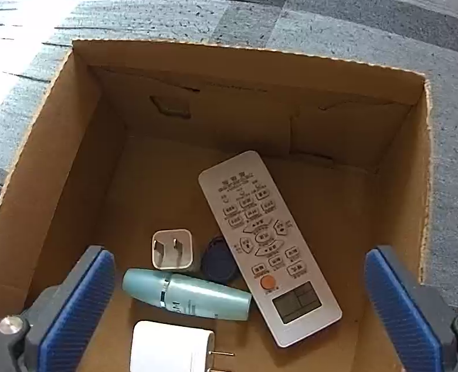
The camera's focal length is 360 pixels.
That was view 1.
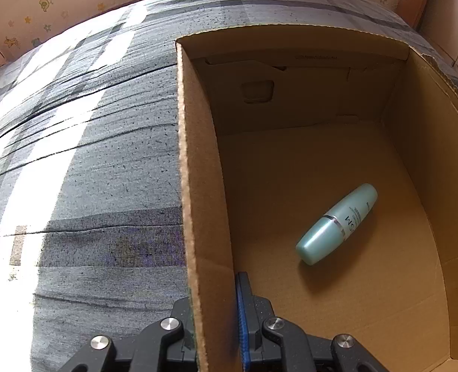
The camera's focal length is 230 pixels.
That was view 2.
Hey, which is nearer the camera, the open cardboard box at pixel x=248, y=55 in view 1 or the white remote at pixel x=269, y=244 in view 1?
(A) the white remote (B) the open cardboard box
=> (B) the open cardboard box
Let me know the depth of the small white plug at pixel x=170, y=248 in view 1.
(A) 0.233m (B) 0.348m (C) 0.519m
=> (A) 0.233m
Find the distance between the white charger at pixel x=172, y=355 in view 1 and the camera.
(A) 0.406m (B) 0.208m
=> (B) 0.208m
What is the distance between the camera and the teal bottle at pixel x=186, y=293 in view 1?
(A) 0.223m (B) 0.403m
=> (A) 0.223m
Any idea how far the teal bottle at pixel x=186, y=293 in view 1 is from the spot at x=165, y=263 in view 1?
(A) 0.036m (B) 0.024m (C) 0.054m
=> (B) 0.024m
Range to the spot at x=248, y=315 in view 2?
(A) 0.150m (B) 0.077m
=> (B) 0.077m
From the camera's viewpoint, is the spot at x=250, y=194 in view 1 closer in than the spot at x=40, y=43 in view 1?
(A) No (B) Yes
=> (B) Yes
